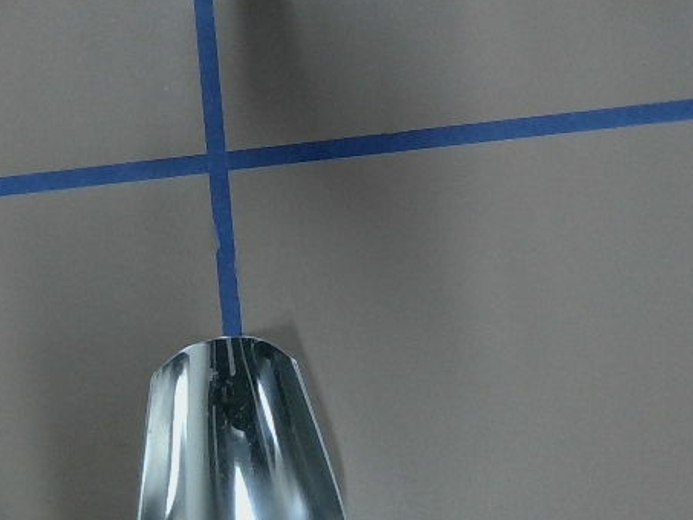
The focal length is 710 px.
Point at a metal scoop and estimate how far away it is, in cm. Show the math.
Location: (242, 494)
Edges: (141, 476), (334, 476)
Apparent span = 334 - 141 = 193 px
Actual span ≈ 9.1 cm
Distance = focal length × actual span / apparent span = 710 × 9.1 / 193 = 33.5 cm
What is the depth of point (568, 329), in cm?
34.9
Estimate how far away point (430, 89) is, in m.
0.360
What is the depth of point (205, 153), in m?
0.366
